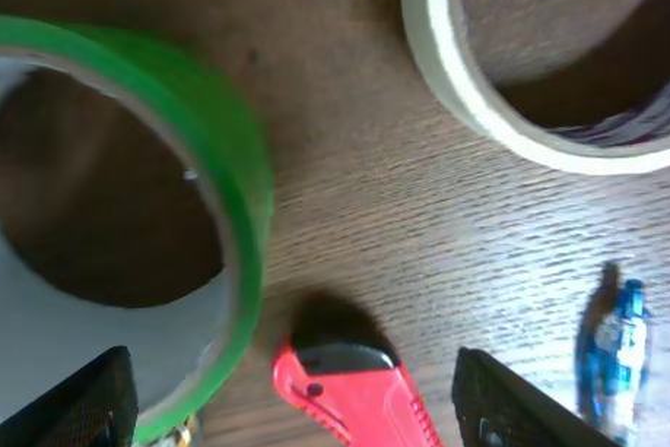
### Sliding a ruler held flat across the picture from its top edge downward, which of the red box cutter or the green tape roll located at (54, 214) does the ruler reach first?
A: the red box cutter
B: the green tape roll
B

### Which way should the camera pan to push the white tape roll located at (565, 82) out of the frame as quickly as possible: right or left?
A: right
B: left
B

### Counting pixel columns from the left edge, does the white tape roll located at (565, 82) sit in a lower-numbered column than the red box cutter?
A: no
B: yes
A

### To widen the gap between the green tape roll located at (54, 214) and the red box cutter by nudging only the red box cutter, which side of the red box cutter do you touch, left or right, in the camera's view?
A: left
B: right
A

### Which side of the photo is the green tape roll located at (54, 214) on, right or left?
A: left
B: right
A

